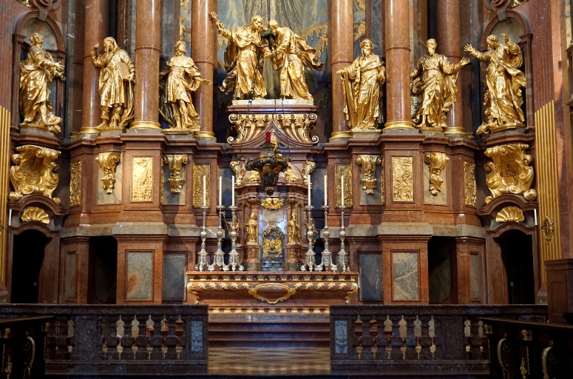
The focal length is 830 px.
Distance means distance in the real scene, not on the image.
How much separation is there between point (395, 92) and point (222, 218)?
4.59 meters

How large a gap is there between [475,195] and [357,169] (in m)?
2.66

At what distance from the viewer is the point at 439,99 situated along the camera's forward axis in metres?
18.0

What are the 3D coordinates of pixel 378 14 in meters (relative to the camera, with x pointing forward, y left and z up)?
(18.83, -2.09, 3.96)

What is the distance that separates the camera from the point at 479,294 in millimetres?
17578

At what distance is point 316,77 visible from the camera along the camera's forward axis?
19750 mm

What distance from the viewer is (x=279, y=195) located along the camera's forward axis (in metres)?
17.2

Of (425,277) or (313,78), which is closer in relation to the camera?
(425,277)

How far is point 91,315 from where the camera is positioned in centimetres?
1152

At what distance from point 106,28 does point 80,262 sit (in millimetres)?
5339

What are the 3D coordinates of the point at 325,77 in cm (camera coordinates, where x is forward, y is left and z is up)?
(1970, -93, 265)

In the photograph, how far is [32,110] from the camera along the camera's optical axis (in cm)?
1766

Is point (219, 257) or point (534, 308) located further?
point (219, 257)

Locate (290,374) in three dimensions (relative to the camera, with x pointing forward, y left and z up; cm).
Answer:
(1048, -5, -233)

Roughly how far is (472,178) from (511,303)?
2855 millimetres

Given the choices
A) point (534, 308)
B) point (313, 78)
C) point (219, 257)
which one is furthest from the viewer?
point (313, 78)

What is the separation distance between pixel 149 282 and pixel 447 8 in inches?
348

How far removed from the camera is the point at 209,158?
59.8 feet

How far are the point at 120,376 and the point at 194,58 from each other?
922cm

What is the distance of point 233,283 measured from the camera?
15.3 meters

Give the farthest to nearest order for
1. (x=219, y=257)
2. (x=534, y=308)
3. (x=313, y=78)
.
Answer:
(x=313, y=78) → (x=219, y=257) → (x=534, y=308)

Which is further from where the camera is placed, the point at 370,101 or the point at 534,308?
the point at 370,101

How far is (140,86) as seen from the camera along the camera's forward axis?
57.9 feet
